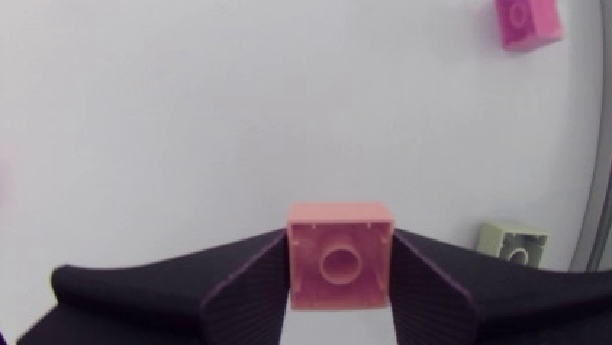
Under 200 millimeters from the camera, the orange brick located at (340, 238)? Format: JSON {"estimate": true}
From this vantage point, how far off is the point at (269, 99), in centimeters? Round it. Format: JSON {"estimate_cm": 15}
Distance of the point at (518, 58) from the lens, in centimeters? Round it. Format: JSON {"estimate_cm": 14}
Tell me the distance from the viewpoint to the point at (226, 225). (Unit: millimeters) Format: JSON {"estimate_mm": 152}
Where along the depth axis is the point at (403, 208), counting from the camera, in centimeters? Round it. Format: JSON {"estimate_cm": 15}
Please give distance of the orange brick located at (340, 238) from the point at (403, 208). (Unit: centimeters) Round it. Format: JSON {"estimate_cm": 7}
